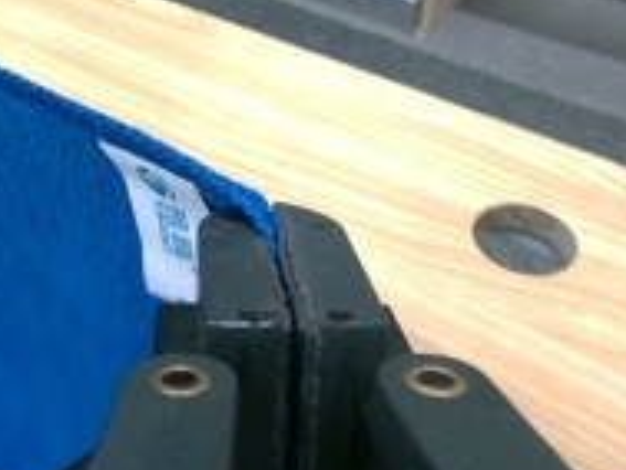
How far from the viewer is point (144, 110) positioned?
44.2 centimetres

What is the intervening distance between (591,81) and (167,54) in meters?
1.222

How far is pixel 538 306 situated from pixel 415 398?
297 millimetres

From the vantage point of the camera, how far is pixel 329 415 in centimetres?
8.0

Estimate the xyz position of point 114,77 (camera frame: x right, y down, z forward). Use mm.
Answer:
(-133, -105, 465)

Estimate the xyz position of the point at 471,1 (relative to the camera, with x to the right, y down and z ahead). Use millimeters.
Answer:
(358, -541, 1726)

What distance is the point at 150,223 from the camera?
138 millimetres

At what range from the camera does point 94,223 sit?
155mm

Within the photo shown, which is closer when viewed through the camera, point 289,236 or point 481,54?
point 289,236

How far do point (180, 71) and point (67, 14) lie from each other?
120 millimetres

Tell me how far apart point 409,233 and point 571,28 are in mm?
1437

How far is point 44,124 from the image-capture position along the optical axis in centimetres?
14.7

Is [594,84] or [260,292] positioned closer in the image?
[260,292]

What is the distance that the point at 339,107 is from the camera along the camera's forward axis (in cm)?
45.2

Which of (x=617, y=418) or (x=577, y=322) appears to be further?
(x=577, y=322)

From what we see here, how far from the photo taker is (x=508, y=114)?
1427 millimetres

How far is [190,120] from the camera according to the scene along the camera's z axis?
17.17 inches

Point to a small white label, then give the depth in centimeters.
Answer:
(163, 223), 13.4 centimeters
